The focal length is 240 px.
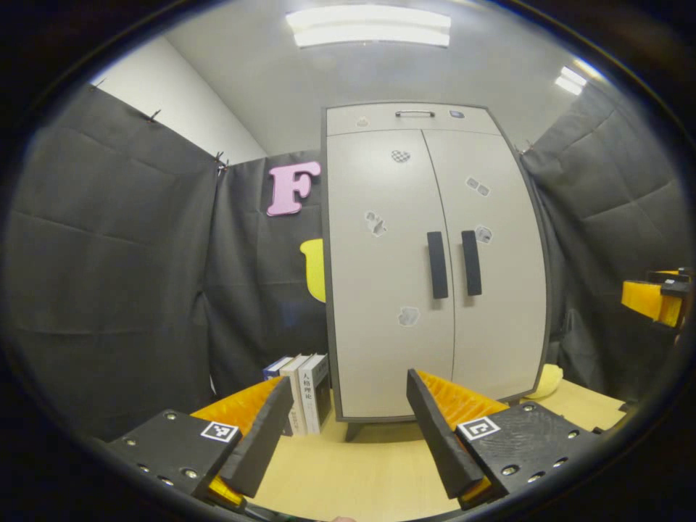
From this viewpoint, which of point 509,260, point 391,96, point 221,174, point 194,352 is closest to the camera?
point 509,260

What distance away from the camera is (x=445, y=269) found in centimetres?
42.9

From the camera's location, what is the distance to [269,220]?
3.746 feet

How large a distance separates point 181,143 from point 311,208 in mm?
857

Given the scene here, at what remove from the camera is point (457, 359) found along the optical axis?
41.6cm

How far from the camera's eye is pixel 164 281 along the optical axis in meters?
0.785

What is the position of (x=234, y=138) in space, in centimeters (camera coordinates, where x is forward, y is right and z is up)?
(204.6, -127.6, 157.9)

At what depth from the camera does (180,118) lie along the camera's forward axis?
1.182 m

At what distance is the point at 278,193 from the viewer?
1.197 meters

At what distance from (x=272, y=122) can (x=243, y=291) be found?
250.7cm

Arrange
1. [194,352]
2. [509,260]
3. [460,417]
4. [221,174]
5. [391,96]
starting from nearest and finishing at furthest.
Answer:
[460,417] < [509,260] < [194,352] < [221,174] < [391,96]

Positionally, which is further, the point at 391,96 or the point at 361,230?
the point at 391,96

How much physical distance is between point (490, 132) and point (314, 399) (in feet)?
3.232

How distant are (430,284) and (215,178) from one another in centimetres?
137.1

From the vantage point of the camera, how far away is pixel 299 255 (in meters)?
1.106

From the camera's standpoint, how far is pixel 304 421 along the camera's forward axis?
535 mm

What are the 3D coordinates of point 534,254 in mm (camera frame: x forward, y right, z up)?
(388, 410, 17)

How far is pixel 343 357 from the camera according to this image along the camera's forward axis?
47.7 centimetres

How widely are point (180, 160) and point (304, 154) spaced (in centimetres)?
73.6

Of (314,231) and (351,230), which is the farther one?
(314,231)

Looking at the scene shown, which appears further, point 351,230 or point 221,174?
point 221,174

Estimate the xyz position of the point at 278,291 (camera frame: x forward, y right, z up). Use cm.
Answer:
(107.7, -33.9, -16.5)

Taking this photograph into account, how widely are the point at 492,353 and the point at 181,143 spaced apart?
1.581 m
